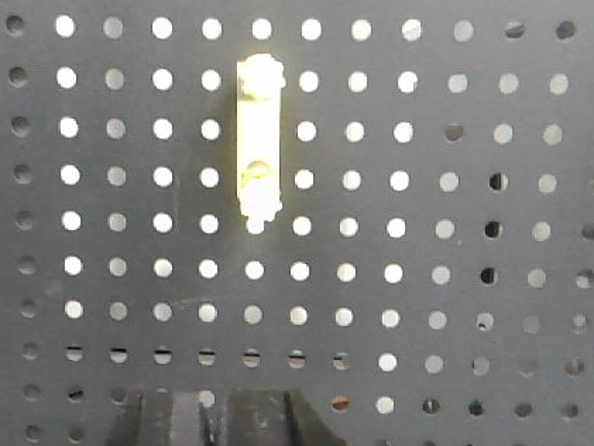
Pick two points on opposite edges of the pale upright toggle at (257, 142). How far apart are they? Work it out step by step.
Real size ≈ 1.4 cm
Edges: (237, 142), (279, 143)
Size in pixels = √((279 - 237)² + (143 - 142)²) = 42 px
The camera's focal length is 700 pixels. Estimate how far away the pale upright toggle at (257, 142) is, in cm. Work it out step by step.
Depth = focal length · real size / size in pixels = 700 · 1.4 / 42 = 23.3 cm
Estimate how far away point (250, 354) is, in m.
0.25
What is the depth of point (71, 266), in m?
0.24
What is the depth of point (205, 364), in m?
0.25
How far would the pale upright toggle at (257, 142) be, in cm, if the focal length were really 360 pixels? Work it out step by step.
Depth = focal length · real size / size in pixels = 360 · 1.4 / 42 = 12.0 cm
